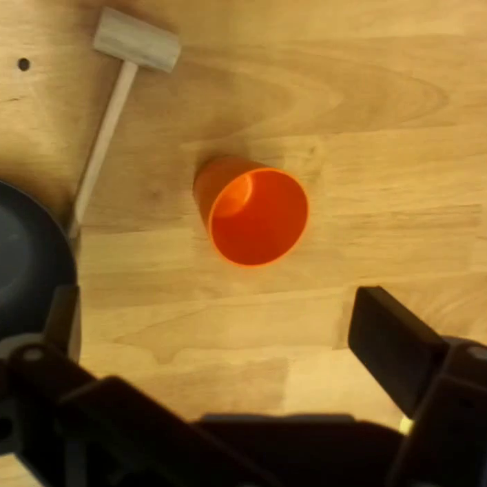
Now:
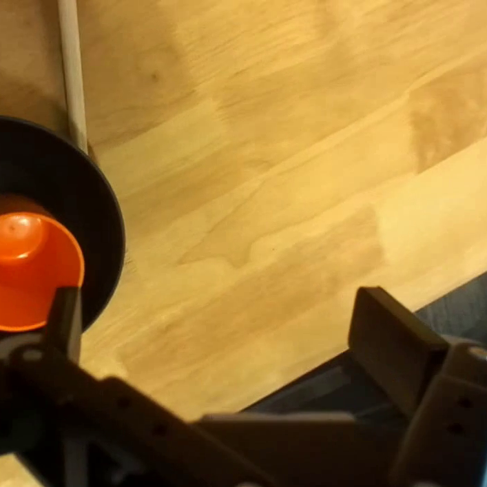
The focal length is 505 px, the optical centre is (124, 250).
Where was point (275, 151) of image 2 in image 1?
[226, 287]
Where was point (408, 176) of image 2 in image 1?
[324, 348]
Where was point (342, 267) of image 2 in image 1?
[244, 398]
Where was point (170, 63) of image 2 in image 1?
[171, 190]
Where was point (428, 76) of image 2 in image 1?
[366, 279]
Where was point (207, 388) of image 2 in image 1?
hidden
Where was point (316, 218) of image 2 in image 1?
[239, 351]
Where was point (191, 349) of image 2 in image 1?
hidden
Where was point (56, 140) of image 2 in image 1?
[56, 221]
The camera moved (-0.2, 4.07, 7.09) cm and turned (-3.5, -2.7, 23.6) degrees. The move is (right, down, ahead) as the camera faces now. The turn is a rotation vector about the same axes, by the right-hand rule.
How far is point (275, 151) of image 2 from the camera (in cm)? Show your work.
Same point in image 1: (226, 287)
Lens distortion: small
Without the rotation = (226, 287) rotated by (3.5, 2.7, -23.6) degrees = (250, 208)
Parallax in y = 208 - 151 = 57 px
Pixels from centre = 208 - 250 = -42 px
Depth = (focal length * move down - pixels from centre * move ahead) / parallax = (505 * 4.07 - (-42) * 7.09) / 57 = (2055.35 - (-297.78)) / 57 = 2353.13 / 57 = 41.3 cm
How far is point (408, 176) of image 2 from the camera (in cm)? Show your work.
Same point in image 1: (324, 348)
Lens distortion: small
Without the rotation = (324, 348) rotated by (3.5, 2.7, -23.6) degrees = (367, 225)
Parallax in y = 225 - 176 = 49 px
Pixels from centre = 225 - 250 = -25 px
Depth = (focal length * move down - pixels from centre * move ahead) / parallax = (505 * 4.07 - (-25) * 7.09) / 49 = (2055.35 - (-177.25)) / 49 = 2232.6 / 49 = 45.6 cm
